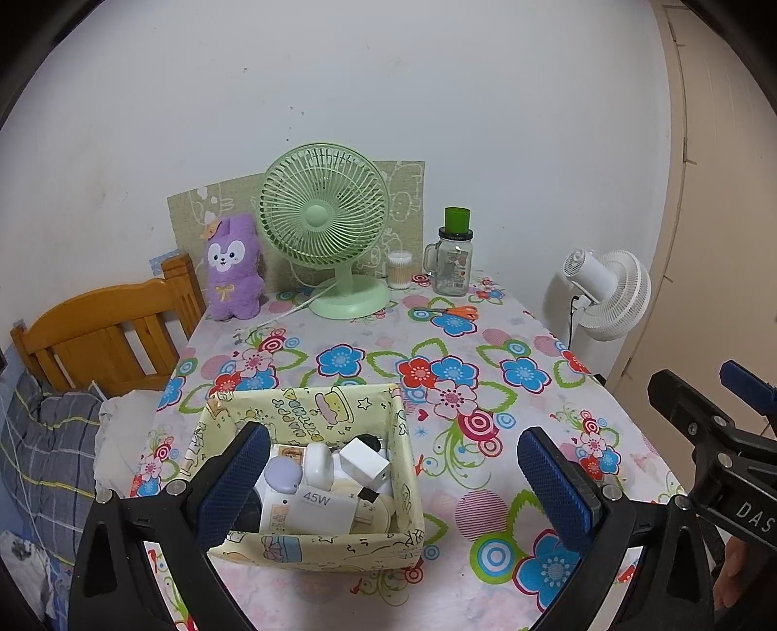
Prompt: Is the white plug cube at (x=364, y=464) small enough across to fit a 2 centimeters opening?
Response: nope

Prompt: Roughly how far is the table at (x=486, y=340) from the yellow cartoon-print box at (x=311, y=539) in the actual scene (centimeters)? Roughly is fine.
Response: 42 centimeters

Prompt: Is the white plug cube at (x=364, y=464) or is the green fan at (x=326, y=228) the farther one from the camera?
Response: the green fan

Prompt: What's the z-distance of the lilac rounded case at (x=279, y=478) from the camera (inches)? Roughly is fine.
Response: 10 inches

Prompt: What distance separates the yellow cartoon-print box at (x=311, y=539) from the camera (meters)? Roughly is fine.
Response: 0.16 meters

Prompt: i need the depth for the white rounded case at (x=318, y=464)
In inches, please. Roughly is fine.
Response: 10 inches

